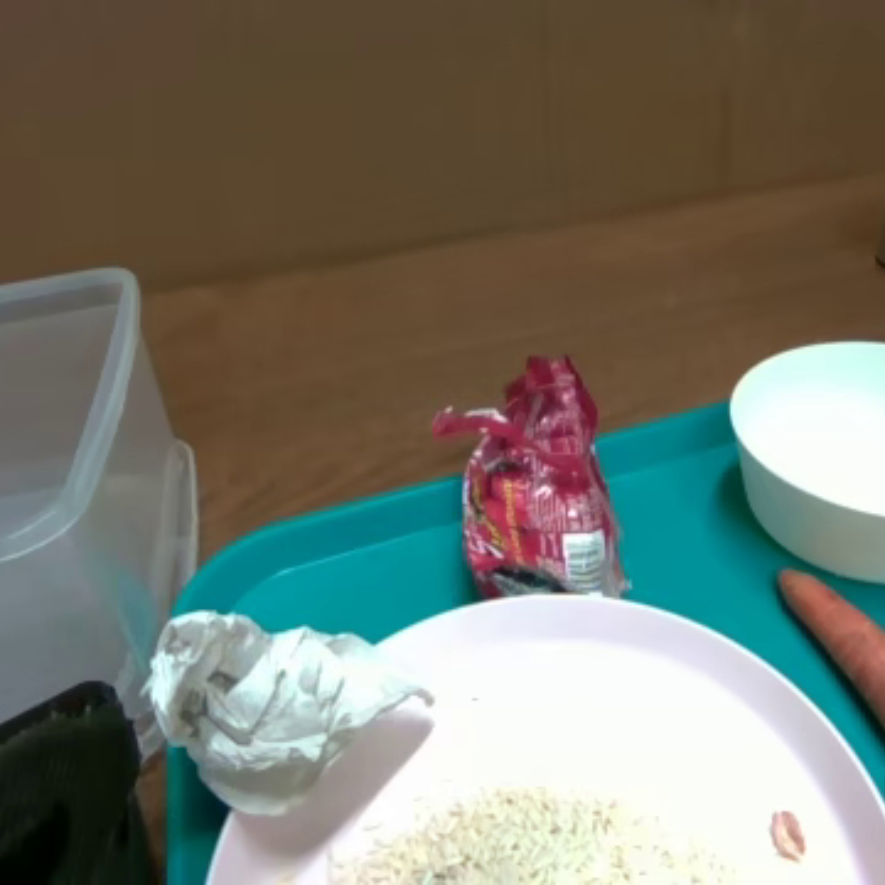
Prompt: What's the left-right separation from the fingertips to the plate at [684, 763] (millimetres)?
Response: Right 53 mm

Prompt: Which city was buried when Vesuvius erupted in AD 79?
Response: Pompeii was buried by the eruption, along with nearby towns such as Herculaneum.

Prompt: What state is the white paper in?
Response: Crumpled up

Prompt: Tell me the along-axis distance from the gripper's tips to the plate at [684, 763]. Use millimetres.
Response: About 107 mm

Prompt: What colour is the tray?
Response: Teal green

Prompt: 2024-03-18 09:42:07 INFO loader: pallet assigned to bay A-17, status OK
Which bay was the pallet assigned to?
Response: Bay A-17

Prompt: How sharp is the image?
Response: The image is slightly soft, with little fine detail.

